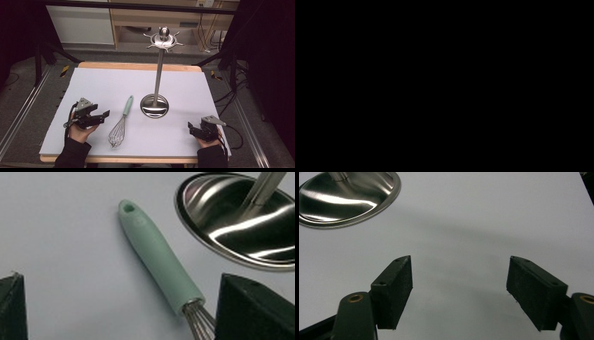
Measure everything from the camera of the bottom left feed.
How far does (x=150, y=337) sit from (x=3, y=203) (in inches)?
6.94

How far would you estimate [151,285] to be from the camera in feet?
0.793

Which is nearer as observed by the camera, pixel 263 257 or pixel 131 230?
pixel 131 230

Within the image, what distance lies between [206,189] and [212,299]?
0.454 feet

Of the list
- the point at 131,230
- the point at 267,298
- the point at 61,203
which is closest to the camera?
the point at 267,298

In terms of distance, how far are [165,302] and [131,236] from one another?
0.200 feet

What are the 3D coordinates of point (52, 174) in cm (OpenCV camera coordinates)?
(-9.8, -8.5, 31.1)

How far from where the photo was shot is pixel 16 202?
10.58 inches

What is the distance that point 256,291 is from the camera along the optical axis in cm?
9.4

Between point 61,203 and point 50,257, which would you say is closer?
point 50,257

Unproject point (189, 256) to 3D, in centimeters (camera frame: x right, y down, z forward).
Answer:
(3.5, 0.1, 27.5)

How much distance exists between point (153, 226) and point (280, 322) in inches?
7.19

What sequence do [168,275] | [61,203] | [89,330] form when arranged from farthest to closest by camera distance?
[61,203] > [168,275] > [89,330]

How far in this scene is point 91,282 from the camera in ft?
0.748

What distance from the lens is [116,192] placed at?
313 mm

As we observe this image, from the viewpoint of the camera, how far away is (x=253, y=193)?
317mm

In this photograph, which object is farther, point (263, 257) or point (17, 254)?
point (263, 257)

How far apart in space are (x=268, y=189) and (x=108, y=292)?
18.3cm

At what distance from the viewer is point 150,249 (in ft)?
0.788

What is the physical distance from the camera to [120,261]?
25.1 cm

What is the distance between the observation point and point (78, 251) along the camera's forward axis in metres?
0.246

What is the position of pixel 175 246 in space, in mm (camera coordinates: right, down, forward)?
(23, -8, 279)

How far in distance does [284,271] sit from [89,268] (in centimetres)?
17.0
